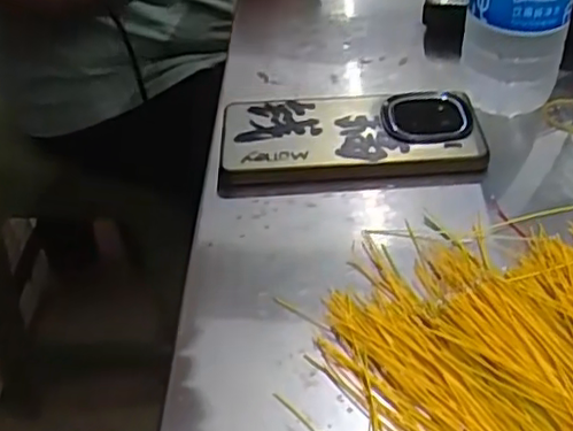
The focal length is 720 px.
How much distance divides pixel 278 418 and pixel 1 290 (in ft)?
3.213

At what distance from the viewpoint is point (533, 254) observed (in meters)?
0.342

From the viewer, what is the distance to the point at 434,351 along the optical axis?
318 mm

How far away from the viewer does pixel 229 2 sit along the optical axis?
0.838m

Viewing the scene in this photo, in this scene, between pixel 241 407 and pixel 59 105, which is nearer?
pixel 241 407

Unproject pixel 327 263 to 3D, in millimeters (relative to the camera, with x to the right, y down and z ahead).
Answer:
(22, 26, 387)

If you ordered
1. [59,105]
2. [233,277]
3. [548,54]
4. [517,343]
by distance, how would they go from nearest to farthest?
[517,343]
[233,277]
[548,54]
[59,105]

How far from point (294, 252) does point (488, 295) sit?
0.115 m

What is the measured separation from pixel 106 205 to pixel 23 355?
0.352 metres

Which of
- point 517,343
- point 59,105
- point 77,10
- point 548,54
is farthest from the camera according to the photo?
point 59,105

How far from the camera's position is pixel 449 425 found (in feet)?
0.966

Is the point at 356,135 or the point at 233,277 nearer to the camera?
the point at 233,277

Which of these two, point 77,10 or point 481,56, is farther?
point 77,10

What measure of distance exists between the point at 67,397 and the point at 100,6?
727 millimetres

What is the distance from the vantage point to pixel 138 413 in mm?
1199

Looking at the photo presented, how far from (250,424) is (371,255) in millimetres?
117

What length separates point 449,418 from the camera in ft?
0.973

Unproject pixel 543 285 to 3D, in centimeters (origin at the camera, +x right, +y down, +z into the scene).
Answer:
(11.7, 3.2, 32.2)

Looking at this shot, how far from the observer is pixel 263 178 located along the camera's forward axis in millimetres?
433

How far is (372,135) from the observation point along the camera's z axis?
44.3 cm

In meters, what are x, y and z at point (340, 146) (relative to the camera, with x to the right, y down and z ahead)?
(0.033, -0.042, 0.437)

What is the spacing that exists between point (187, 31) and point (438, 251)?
529mm

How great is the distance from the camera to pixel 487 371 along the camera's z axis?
302mm
